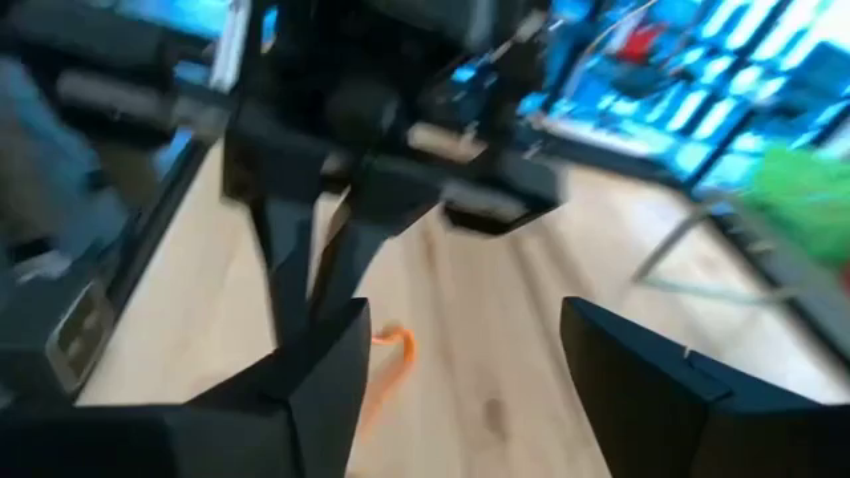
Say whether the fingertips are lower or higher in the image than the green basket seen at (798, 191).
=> Lower.
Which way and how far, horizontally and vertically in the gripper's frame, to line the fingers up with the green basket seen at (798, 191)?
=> 296 millimetres right, 34 millimetres down.
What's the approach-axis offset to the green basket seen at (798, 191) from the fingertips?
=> Roughly 254 millimetres.
